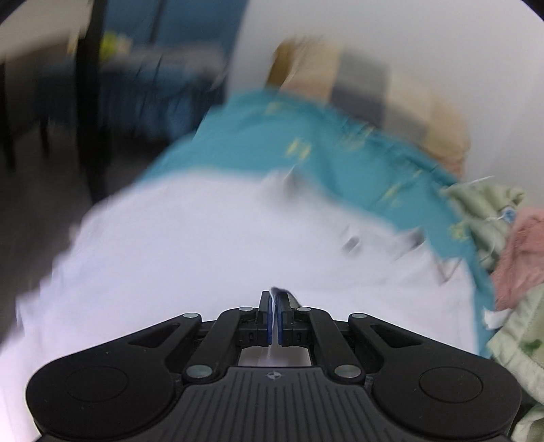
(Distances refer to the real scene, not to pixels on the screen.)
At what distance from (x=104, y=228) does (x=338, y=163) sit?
0.354 m

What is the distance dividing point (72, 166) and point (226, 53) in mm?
775

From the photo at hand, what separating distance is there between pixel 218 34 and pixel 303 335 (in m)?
1.087

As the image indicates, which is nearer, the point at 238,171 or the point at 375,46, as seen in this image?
the point at 238,171

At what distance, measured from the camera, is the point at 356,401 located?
4.7 centimetres

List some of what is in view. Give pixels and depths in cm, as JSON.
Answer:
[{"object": "teal bedsheet", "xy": [272, 150], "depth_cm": 36.8}, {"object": "white T-shirt", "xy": [204, 258], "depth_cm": 18.8}]

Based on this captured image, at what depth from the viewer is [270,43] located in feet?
2.552

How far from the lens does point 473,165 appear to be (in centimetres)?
89.6

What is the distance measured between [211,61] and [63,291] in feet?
2.787

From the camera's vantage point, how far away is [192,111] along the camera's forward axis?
0.717 m

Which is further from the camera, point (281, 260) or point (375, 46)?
point (375, 46)

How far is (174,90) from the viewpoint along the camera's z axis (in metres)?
0.604

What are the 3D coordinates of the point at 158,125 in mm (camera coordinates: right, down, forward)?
(-361, -335, 667)

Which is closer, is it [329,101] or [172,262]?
[172,262]

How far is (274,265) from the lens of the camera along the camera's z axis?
0.205 m

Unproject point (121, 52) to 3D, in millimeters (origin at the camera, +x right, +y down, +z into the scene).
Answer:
(-506, -598, 548)

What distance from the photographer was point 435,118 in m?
0.638

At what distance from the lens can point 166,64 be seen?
1.780 feet
